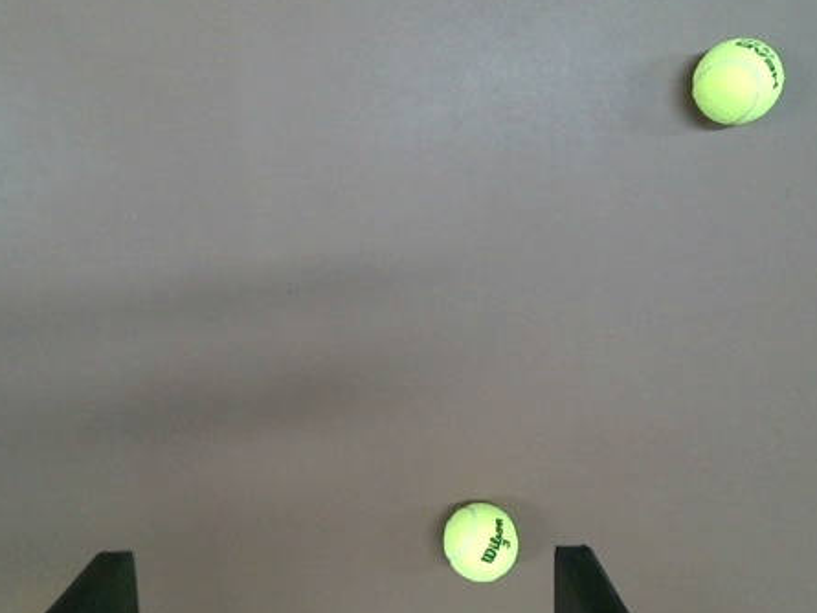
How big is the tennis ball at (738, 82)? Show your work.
Physical span ≈ 6.4 cm
Edges: (738, 39), (738, 123)
Span in the image = 123 - 39 = 84 px
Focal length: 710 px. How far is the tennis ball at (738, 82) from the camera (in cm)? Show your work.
Distance from the camera = focal length × physical span / span in the image = 710 × 6.4 / 84 = 54.1 cm
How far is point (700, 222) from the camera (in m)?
0.623
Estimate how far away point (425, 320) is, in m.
0.647
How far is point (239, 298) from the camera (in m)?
0.646
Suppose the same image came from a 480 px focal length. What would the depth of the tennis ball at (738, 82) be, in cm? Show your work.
Distance from the camera = focal length × physical span / span in the image = 480 × 6.4 / 84 = 36.6 cm
